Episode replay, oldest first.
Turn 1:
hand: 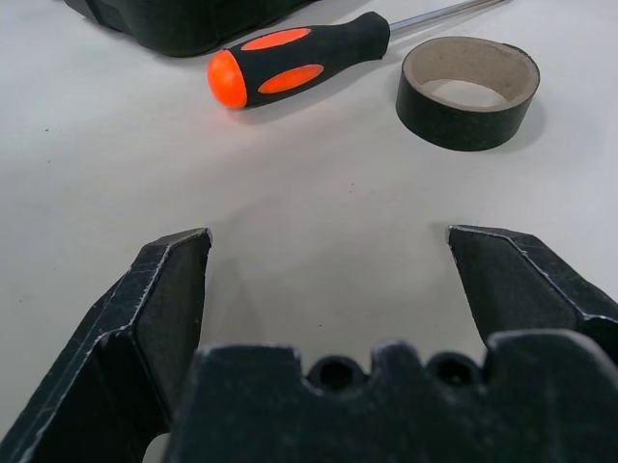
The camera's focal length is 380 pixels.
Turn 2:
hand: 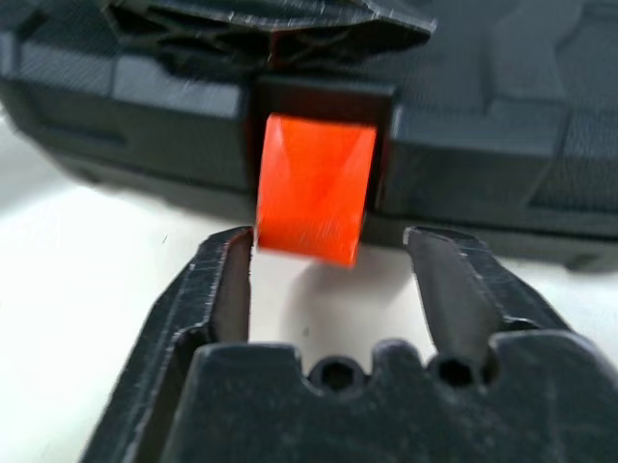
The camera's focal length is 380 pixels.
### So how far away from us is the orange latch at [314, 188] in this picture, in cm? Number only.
9.4

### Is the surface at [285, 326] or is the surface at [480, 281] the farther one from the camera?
surface at [285, 326]

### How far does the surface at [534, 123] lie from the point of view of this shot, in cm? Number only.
8.4

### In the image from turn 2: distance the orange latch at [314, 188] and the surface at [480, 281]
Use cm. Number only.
4.3

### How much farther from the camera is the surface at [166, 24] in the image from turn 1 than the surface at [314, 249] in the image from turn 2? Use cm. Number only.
7.8

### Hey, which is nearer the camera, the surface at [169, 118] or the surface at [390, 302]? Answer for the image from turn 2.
surface at [169, 118]

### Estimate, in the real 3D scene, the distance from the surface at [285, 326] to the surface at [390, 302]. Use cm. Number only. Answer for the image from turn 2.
3.4

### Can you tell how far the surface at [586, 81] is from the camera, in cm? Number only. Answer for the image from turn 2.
8.8

